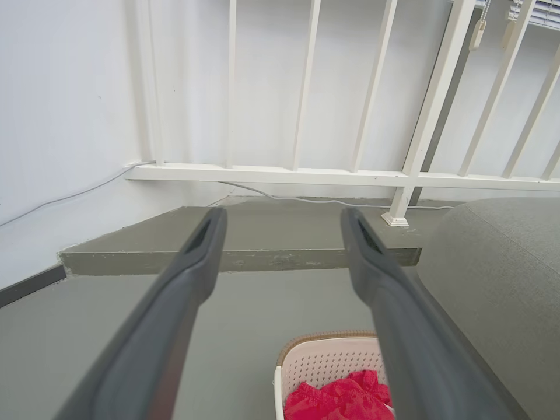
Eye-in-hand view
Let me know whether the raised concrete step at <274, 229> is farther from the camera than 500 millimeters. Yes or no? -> Yes.
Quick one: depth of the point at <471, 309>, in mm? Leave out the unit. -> 572
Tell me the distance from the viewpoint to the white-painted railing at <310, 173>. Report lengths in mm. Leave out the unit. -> 863
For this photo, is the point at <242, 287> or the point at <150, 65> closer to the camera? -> point at <150, 65>
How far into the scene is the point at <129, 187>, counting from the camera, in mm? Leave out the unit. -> 796
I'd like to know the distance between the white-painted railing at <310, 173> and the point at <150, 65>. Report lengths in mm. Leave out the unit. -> 508
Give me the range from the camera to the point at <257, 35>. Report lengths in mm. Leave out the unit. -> 869
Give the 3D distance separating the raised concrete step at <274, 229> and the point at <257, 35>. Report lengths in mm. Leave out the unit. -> 611
